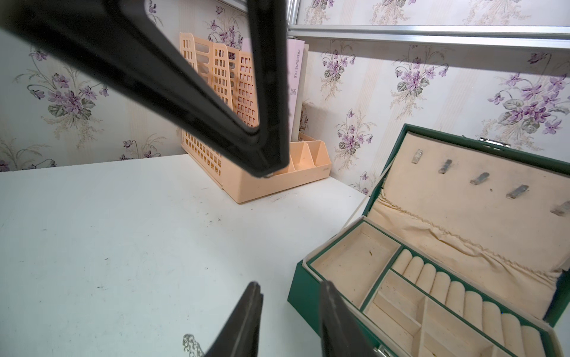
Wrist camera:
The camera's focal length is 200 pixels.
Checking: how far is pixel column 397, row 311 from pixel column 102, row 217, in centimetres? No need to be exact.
41 centimetres.

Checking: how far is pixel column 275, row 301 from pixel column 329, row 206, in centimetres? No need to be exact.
26 centimetres.

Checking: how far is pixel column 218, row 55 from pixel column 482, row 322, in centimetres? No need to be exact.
66 centimetres.

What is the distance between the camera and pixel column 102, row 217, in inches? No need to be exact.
12 inches.

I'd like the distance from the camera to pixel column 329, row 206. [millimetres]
469 millimetres.

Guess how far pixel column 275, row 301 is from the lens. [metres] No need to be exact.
0.24 metres.

